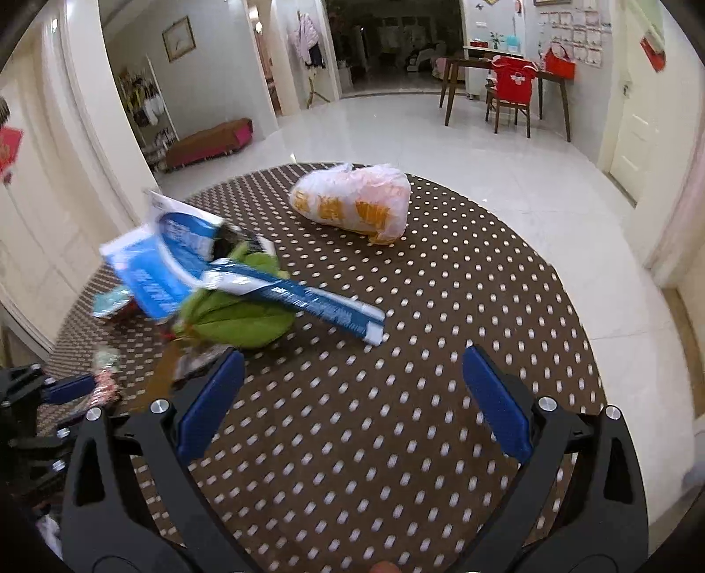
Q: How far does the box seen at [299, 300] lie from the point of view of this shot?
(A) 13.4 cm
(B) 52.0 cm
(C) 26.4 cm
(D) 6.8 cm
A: (A) 13.4 cm
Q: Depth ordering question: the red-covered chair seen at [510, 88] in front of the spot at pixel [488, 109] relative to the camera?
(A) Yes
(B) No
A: (A) Yes
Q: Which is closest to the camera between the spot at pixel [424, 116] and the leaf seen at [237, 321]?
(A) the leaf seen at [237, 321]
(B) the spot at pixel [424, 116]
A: (A) the leaf seen at [237, 321]
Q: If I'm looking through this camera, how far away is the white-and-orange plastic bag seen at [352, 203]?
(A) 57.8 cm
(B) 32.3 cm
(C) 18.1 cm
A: (C) 18.1 cm
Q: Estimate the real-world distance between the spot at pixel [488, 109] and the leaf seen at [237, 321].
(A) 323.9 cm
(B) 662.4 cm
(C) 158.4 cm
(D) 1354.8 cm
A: (A) 323.9 cm
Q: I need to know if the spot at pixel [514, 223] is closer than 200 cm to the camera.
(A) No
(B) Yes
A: (B) Yes
